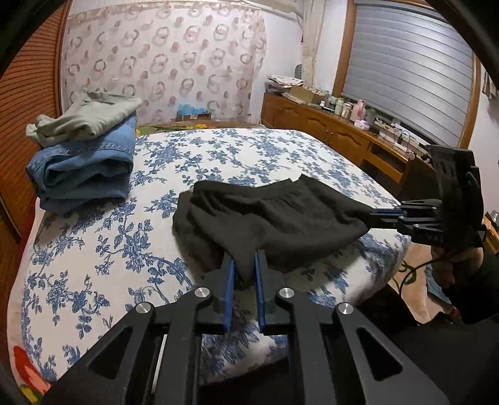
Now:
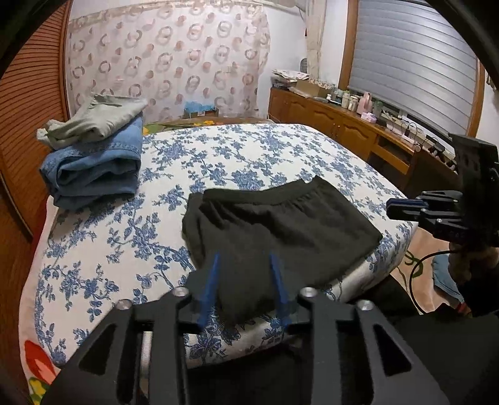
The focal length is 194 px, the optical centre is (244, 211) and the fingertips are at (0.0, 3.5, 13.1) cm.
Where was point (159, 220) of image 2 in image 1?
[151, 227]
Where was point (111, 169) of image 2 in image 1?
[102, 171]
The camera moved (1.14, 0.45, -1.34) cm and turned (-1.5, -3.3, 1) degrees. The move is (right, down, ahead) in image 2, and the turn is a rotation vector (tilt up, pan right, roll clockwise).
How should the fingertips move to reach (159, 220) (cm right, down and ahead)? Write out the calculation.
Match in image 1: (151, 227)
Lens distortion: small
Corrected for the turn = (151, 227) rotated by (1.5, 3.3, -1) degrees = (165, 223)
Parallax in x = 165 - 159 = 6 px, too small to triangulate
Depth by eye ~ 21.5 cm
Right of the camera ~ -10.2 cm
Down from the camera ~ 1.1 cm
From the fingertips = (right, down, depth) - fingertips = (-10.2, 1.1, 21.5) - (0.0, 3.5, 13.1) = (-10.2, -2.4, 8.4) cm
Would closing now pinch that exact spot? no
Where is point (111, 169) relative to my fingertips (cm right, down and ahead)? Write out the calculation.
Match in image 1: (102, 171)
Lens distortion: too large to triangulate
Depth by eye ~ 20.1 cm
Right of the camera ~ -16.9 cm
Down from the camera ~ -5.3 cm
From the fingertips = (right, down, depth) - fingertips = (-16.9, -5.3, 20.1) - (0.0, 3.5, 13.1) = (-16.9, -8.8, 7.0) cm
Would closing now pinch that exact spot? no
